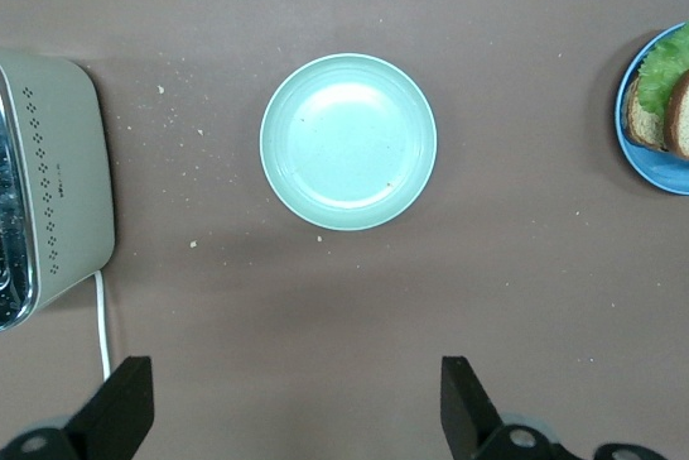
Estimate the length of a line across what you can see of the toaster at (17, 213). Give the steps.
Actual size: about 23.5 cm
Edges: (17, 52), (17, 324)
Size in pixels = 324 - 52 = 272 px
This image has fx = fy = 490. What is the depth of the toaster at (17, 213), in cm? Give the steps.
Depth = focal length * actual size / size in pixels = 490 * 23.5 / 272 = 42.3 cm
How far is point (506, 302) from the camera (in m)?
0.602
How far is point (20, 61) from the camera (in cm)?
42.7
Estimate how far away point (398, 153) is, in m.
0.567
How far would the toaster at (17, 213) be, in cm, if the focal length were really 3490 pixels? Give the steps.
Depth = focal length * actual size / size in pixels = 3490 * 23.5 / 272 = 301.5 cm
